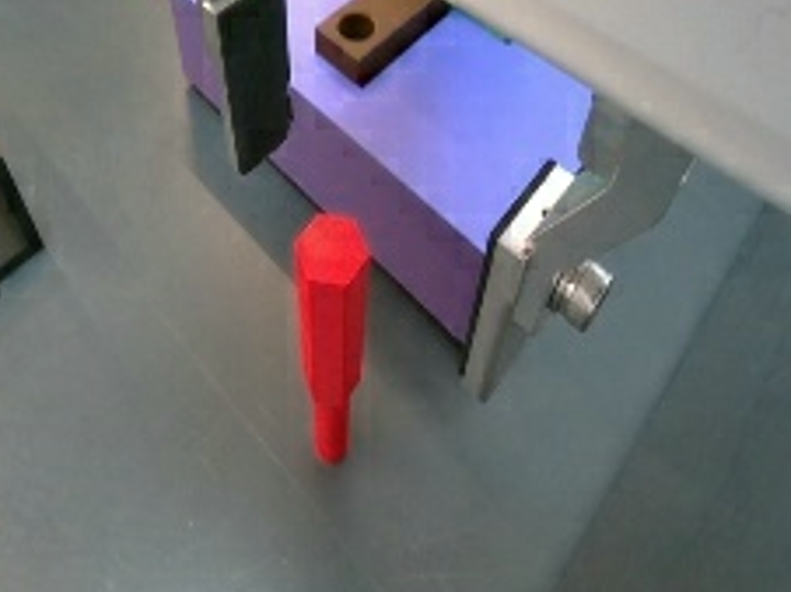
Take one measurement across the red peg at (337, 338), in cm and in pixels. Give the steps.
True size ≈ 2.0 cm
Edge pixels: (302, 338), (362, 338)
Apparent size = 362 - 302 = 60 px
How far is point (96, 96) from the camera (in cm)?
34.7
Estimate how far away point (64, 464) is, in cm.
24.2
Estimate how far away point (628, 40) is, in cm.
6.3
